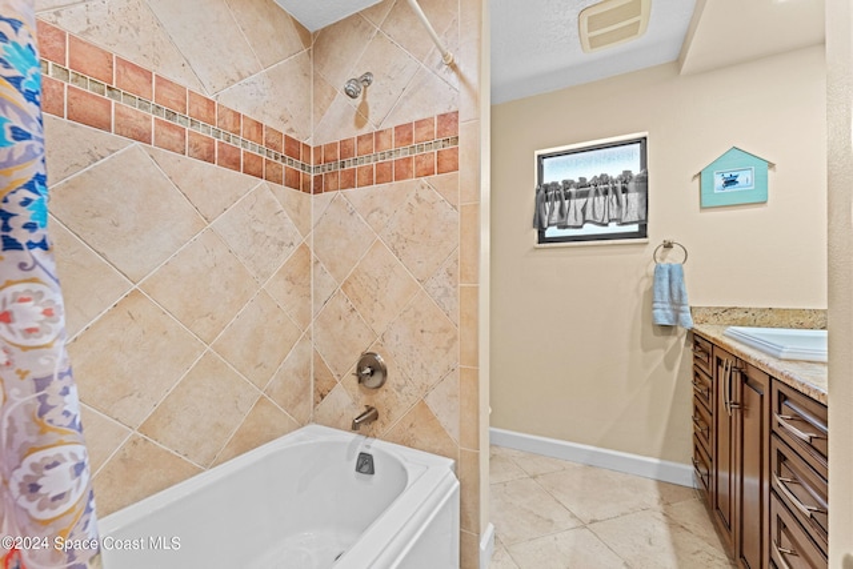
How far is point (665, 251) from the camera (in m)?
2.164
